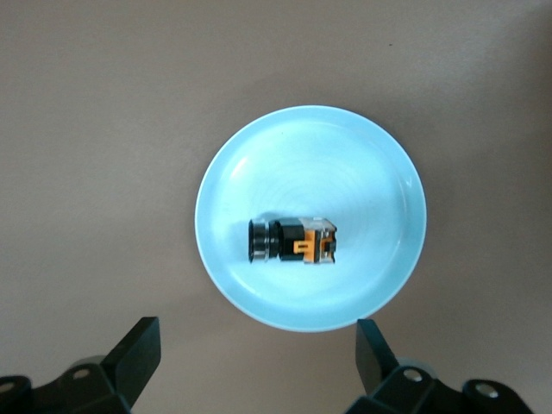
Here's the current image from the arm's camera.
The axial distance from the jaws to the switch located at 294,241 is 9 cm.
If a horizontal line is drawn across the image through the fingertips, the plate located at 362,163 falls above it.
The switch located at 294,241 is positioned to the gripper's right.
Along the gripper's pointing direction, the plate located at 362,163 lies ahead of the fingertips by 12 cm.
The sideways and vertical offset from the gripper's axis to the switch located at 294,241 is 2 cm to the right and 3 cm up.
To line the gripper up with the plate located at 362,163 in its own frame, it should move 8 cm to the right and 9 cm up.
